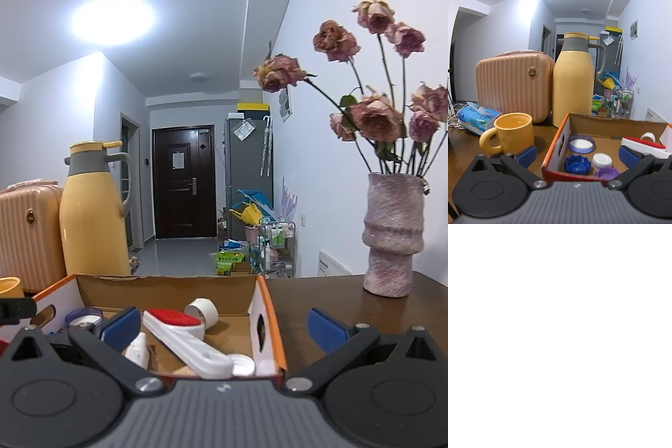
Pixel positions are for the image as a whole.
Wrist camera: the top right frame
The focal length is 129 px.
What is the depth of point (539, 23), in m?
2.48
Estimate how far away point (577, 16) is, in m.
3.38
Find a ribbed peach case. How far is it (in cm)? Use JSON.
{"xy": [513, 86], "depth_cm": 37.5}
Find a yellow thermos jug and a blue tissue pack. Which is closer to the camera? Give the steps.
Yellow thermos jug: pixel (572, 80), depth: about 37.3 cm
Blue tissue pack: pixel (478, 117), depth: about 30.1 cm
Comparison: 30.1 < 37.3
Answer: blue tissue pack
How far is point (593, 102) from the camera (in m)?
2.74
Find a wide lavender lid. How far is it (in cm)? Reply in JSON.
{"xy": [581, 143], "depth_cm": 34.0}
